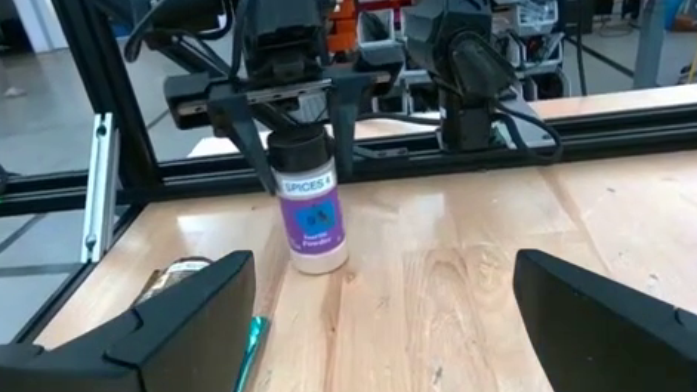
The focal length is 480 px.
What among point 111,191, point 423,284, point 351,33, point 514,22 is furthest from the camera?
point 351,33

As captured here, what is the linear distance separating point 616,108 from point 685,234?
25.4cm

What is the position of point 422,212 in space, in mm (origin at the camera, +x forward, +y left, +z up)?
(440, -67, -15)

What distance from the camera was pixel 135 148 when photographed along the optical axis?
0.506 metres

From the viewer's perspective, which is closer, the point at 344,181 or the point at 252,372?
the point at 252,372

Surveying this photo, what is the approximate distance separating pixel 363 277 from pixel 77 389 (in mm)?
328

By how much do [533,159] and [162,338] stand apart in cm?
47.4

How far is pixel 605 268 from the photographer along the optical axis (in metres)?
0.341

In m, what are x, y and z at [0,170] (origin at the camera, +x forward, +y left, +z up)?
(0.600, 0.448, 0.032)

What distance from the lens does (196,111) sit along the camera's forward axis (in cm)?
35.0

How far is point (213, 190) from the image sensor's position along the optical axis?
0.526m

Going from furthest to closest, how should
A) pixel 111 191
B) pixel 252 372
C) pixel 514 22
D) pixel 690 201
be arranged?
pixel 514 22
pixel 111 191
pixel 690 201
pixel 252 372

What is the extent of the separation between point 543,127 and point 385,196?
16.3cm

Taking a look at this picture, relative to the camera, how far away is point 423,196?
1.532 ft

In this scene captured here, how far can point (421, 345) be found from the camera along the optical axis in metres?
0.303

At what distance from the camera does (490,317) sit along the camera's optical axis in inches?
12.46

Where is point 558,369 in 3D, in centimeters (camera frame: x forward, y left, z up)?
(9.0, -3.9, -3.2)

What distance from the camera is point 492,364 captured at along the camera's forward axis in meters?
0.283

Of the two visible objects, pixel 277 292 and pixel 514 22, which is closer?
pixel 277 292

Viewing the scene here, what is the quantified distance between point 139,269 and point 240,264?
1.204 feet

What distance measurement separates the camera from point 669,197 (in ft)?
1.336

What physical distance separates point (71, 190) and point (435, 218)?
1.381 feet

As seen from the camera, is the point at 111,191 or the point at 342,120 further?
the point at 111,191
